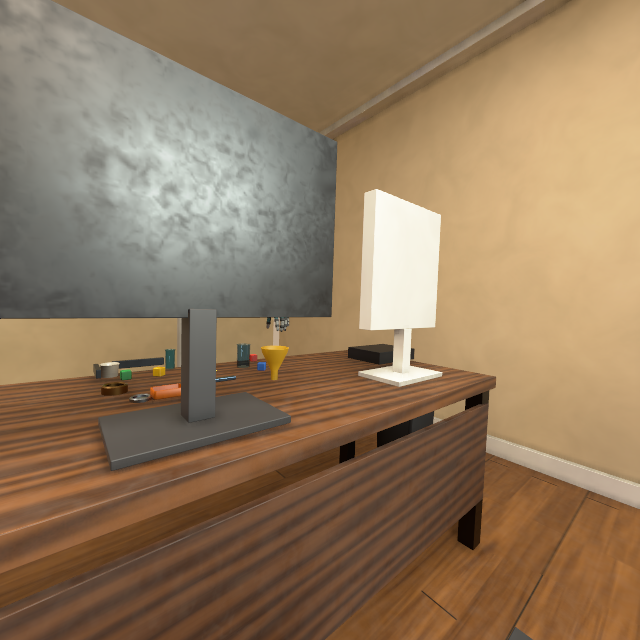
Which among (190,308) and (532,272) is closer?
(190,308)

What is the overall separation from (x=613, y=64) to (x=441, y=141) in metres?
1.024

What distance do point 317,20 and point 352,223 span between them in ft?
5.266

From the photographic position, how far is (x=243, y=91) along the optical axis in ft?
9.419

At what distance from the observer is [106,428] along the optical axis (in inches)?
24.83

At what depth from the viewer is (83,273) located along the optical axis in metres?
0.547

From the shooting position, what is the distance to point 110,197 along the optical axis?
1.854ft

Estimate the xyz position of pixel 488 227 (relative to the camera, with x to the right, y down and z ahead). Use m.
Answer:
(1.231, -0.676, 2.241)

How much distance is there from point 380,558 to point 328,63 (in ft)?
10.561

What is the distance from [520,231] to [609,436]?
134.2 centimetres

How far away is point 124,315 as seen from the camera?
1.938 ft

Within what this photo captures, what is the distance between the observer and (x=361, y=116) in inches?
121.25

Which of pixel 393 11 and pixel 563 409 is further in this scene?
pixel 393 11

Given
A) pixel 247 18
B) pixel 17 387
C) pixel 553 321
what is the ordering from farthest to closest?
1. pixel 247 18
2. pixel 553 321
3. pixel 17 387

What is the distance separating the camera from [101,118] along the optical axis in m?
0.550

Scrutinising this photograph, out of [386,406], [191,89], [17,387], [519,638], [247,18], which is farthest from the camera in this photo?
[247,18]

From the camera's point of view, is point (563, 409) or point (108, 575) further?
point (563, 409)

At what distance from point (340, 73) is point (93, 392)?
2.987 meters

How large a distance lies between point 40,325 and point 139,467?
3.349m

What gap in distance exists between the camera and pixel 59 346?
300.9 centimetres

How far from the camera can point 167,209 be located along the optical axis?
0.627 m

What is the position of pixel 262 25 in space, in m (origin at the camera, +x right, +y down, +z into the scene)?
(-0.408, -2.092, 2.179)

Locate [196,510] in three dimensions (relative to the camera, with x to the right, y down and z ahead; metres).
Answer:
(-0.611, 0.942, 1.517)
